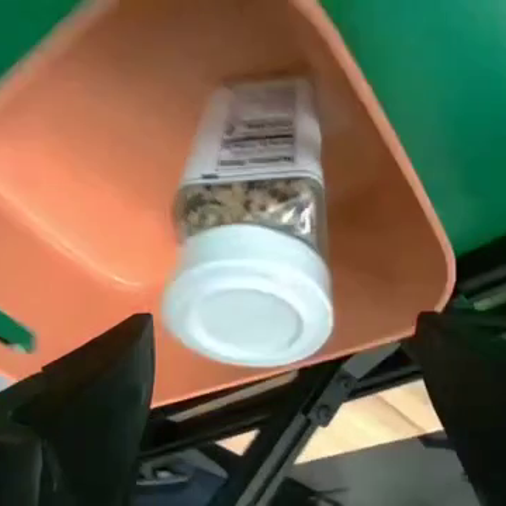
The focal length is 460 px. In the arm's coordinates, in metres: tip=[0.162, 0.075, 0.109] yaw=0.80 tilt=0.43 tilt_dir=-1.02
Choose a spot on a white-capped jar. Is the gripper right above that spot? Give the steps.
White-capped jar: at (253, 231)
Where the gripper would land: (295, 315)
Gap right in the picture: about -0.012 m
Gap up in the picture: about 0.016 m
Picture right, in the arm's axes = (cos(yaw), sin(yaw)) = (cos(0.80), sin(0.80)) = (0.697, 0.717)
Picture up, in the arm's axes = (-sin(yaw), cos(yaw)) = (-0.717, 0.697)
Move = gap right * picture right + gap up * picture up = -0.012 * (0.697, 0.717) + 0.016 * (-0.717, 0.697) = (-0.020, 0.003) m
Target = tip + move = (0.162, 0.075) + (-0.020, 0.003) = (0.142, 0.078) m
Length of the move = sqrt((-0.020)^2 + 0.003^2) = 0.02022 m
Lined up (within 0.02 m)? 0.02022 >= 0.02, so no
